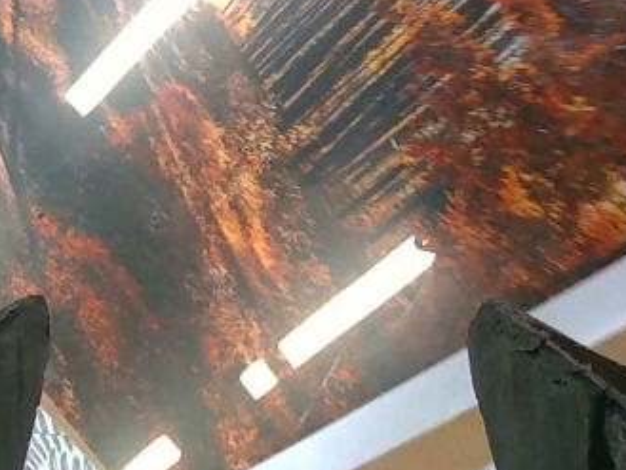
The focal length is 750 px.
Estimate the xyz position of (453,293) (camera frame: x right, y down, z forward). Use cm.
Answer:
(3.9, 1.6, 21.1)

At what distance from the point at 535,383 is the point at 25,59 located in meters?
0.181

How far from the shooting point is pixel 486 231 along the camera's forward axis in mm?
203

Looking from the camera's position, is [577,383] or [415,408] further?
[415,408]

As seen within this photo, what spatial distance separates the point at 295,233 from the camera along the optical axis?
21.8cm

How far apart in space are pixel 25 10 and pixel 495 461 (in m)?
0.182

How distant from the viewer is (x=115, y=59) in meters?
0.217

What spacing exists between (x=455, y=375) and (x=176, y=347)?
8.9 cm

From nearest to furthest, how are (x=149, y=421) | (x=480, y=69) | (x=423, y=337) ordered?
(x=480, y=69)
(x=423, y=337)
(x=149, y=421)

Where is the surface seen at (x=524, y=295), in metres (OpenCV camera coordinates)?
(0.057, 0.017, 0.206)

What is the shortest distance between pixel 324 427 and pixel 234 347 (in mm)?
38

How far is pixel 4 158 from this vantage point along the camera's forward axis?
0.781 feet

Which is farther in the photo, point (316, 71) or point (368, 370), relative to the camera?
point (368, 370)

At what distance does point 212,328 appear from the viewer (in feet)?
0.773

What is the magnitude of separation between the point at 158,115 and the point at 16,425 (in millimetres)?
114

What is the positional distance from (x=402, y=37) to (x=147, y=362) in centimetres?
13.3

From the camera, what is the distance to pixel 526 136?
19.3cm

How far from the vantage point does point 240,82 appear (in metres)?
0.209

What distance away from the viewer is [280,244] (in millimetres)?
221

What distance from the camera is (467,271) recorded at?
20.8cm

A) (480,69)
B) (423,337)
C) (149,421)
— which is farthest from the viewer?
(149,421)

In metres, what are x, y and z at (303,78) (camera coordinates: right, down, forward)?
(-0.003, -0.043, 0.204)
